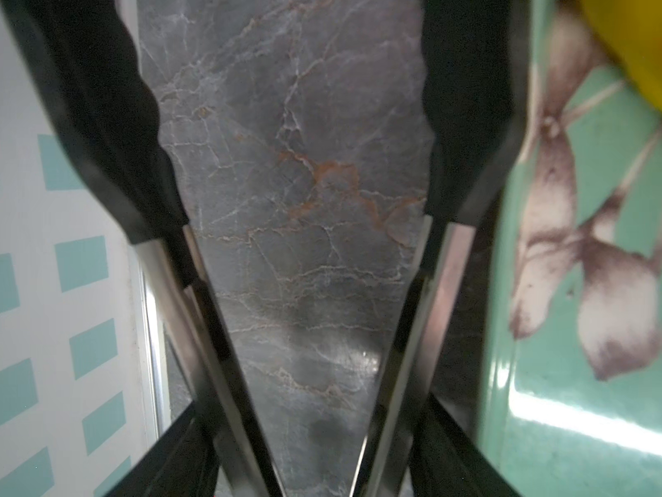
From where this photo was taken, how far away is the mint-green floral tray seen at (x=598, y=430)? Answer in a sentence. It's roughly 87 mm from the lens.
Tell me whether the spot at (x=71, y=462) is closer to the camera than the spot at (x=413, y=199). no
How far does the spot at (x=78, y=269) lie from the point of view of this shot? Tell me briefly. Roughly 175 mm from the viewpoint.
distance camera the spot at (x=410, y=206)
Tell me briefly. 92 mm from the camera.
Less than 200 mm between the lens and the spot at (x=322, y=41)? yes
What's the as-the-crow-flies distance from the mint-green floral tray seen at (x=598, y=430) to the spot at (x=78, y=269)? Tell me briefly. roughly 264 mm
